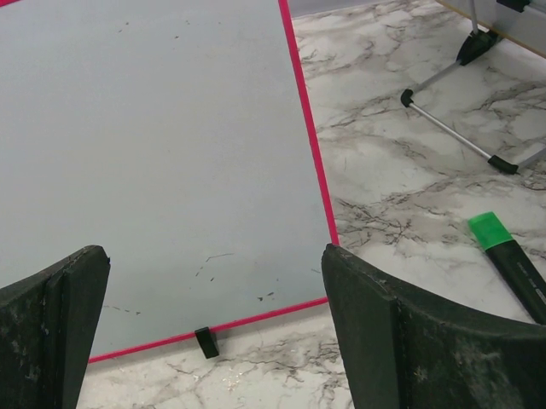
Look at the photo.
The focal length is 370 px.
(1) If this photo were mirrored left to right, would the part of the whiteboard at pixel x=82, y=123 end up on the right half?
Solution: yes
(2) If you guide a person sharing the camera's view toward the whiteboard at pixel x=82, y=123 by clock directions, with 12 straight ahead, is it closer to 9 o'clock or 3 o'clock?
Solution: 9 o'clock
